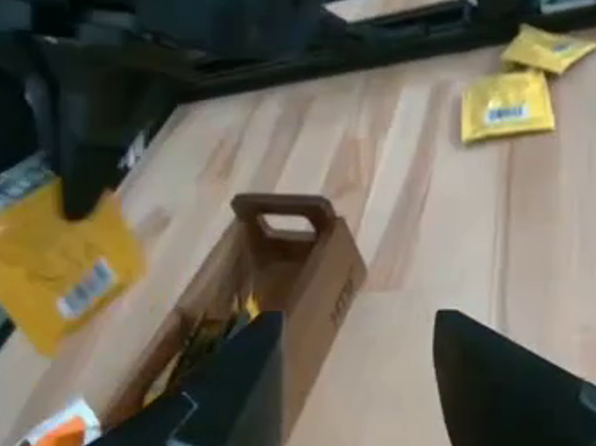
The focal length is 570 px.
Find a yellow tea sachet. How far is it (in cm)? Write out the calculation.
Position in the image: (547, 51)
Edges: (510, 42), (580, 57)
Size in the image = sqrt((580 - 510)^2 + (57 - 42)^2) = 72 px
Physical size: about 5.5 cm
Depth = focal length * physical size / size in the image = 570 * 5.5 / 72 = 43.5 cm
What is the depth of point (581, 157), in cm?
37.2
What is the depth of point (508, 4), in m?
0.489
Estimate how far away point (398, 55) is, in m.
0.547
